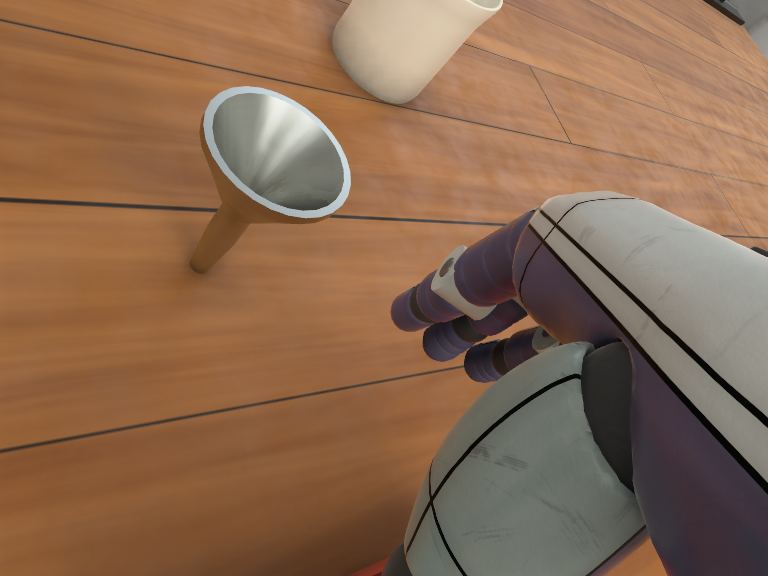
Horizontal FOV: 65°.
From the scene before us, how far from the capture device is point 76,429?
0.28 metres

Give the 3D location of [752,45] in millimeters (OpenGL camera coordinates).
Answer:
(1270, 836, -2066)

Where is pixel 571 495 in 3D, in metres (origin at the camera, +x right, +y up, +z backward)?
(0.024, -0.027, -0.077)

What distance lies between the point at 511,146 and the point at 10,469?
0.56 metres

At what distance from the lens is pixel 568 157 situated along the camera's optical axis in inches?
29.06

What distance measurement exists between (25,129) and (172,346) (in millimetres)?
148

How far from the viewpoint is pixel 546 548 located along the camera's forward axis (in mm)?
80

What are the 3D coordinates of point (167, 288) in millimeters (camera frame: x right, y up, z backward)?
(-122, 0, -338)

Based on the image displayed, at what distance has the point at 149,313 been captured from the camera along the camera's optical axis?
0.33 metres

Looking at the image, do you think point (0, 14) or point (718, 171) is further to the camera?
point (718, 171)

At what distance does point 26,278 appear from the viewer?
296 millimetres

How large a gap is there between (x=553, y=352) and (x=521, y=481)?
0.063ft

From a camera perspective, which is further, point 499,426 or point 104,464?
point 104,464

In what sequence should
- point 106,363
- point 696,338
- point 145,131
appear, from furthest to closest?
point 145,131 → point 106,363 → point 696,338

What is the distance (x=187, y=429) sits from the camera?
1.006 feet

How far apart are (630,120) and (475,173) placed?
48.1cm

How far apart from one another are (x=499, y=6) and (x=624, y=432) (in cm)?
50.4

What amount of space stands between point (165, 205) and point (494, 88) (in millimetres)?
473

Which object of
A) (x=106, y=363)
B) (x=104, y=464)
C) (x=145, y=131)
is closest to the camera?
(x=104, y=464)

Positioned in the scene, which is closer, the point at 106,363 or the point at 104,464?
the point at 104,464

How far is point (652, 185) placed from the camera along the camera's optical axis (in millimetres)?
860

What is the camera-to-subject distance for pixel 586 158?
0.77m

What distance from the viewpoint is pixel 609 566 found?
8.2 cm
